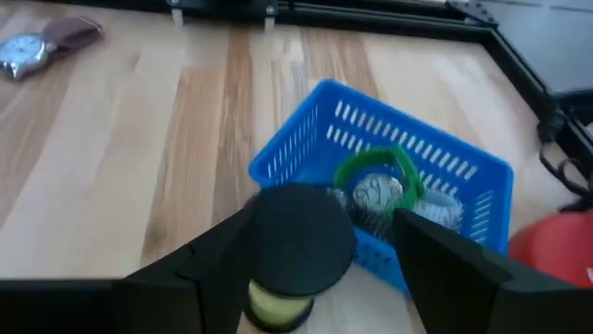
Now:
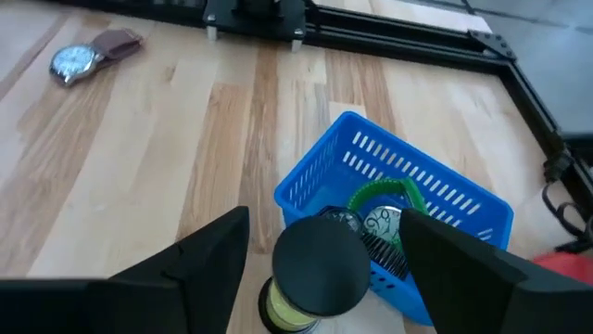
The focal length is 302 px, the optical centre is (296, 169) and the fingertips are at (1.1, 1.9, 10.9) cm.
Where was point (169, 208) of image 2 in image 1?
[137, 198]
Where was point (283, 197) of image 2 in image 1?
[259, 173]
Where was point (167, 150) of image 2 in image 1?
[133, 139]
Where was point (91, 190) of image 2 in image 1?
[47, 187]
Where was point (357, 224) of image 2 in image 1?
[345, 196]
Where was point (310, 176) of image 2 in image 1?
[291, 152]
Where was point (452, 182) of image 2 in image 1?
[446, 145]
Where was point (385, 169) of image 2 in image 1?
[372, 139]
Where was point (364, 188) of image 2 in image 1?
[351, 161]
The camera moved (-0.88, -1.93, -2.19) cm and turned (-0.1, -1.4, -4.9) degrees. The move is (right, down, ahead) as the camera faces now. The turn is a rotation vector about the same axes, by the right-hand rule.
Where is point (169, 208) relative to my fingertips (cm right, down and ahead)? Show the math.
In image 1: (137, 198)
Lens distortion: small
With the camera's turn undone = (137, 198) rotated by (0.1, 1.4, 4.9) degrees = (144, 184)
Parallax in x = 144 - 169 = -25 px
Pixels from centre = 144 - 296 = -152 px
Depth = (focal length * move right - pixels from centre * move ahead) / parallax = (302 * (-0.88) - (-152) * (-2.19)) / (-25) = (-265.76 - 332.88) / (-25) = -598.64 / (-25) = 23.9 cm
Right of the camera = (x - centre x) * depth / focal length = (169 - 296) * 23.9 / 302 = -10.1 cm
Down from the camera = (y - centre y) * depth / focal length = (208 - 169) * 23.9 / 302 = 3.1 cm
From the fingertips = (right, down, depth) - fingertips = (-10.1, 3.1, 23.9) - (1.1, 1.9, 10.9) = (-11.2, 1.2, 13.0) cm
Is that point where the fingertips would close? no
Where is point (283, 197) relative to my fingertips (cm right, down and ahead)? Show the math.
In image 1: (259, 173)
Lens distortion: small
With the camera's turn undone = (259, 173) rotated by (0.1, 1.4, 4.9) degrees = (266, 170)
Parallax in y = 170 - 197 = -27 px
Pixels from centre = 170 - 169 = 1 px
Depth = (focal length * move down - pixels from centre * move ahead) / parallax = (302 * (-1.93) - 1 * (-2.19)) / (-27) = (-582.86 - (-2.19)) / (-27) = -580.67 / (-27) = 21.5 cm
Right of the camera = (x - centre x) * depth / focal length = (283 - 296) * 21.5 / 302 = -0.9 cm
Down from the camera = (y - centre y) * depth / focal length = (197 - 169) * 21.5 / 302 = 2.0 cm
From the fingertips = (right, down, depth) - fingertips = (-0.9, 2.0, 21.5) - (1.1, 1.9, 10.9) = (-2.0, 0.1, 10.6) cm
Is that point where the fingertips would close? no
